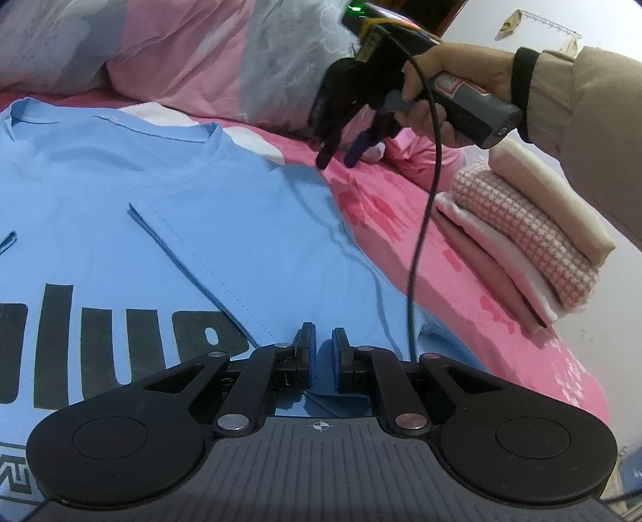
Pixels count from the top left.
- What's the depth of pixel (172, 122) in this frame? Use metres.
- 0.248 metres
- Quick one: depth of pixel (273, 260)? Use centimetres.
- 17.7 centimetres
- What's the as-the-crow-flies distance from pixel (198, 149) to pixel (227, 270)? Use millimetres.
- 142 millimetres
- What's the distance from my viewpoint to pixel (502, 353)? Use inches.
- 10.1 inches
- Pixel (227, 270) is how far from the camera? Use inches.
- 6.0 inches
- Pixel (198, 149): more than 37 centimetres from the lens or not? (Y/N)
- N
